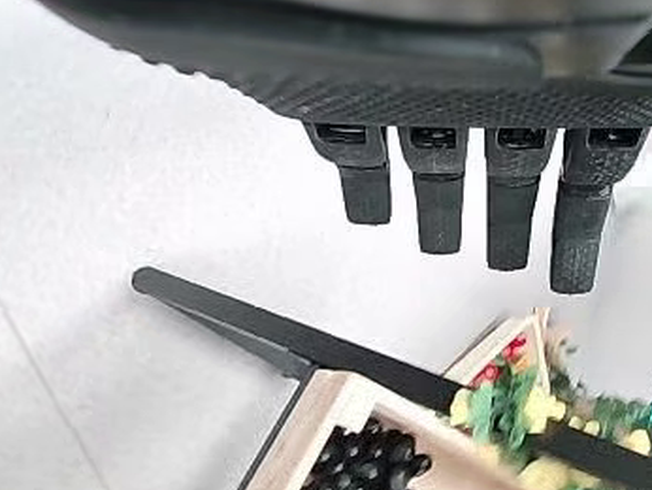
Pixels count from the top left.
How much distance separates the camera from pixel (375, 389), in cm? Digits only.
41.5
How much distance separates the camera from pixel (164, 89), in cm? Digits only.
70.6
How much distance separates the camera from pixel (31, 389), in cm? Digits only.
65.8
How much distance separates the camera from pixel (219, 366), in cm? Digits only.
80.7
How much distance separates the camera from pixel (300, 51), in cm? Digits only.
6.0
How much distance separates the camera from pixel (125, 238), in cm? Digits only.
69.9
